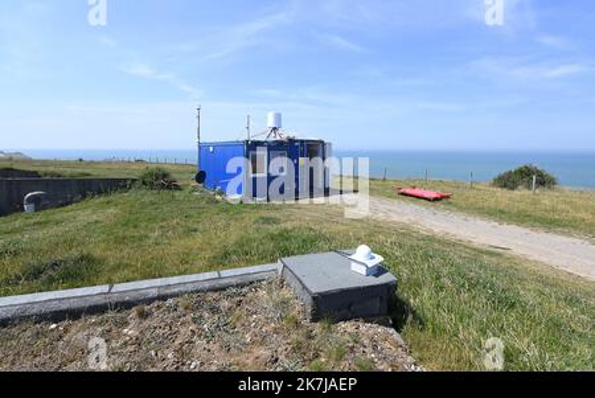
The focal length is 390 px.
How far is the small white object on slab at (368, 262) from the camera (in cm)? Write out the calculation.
Edge pixels: (352, 252), (378, 272)
Actual size ~ 30.9 cm
Apparent size = sqrt((378 - 352)**2 + (272 - 252)**2) = 33 px
Distance from the camera = focal length * actual size / apparent size = 390 * 30.9 / 33 = 365.2 cm
